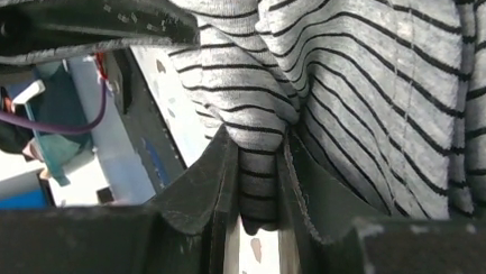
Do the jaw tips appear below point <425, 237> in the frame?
no
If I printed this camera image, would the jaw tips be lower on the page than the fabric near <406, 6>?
yes
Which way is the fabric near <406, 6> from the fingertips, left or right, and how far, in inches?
1.1 inches to the right
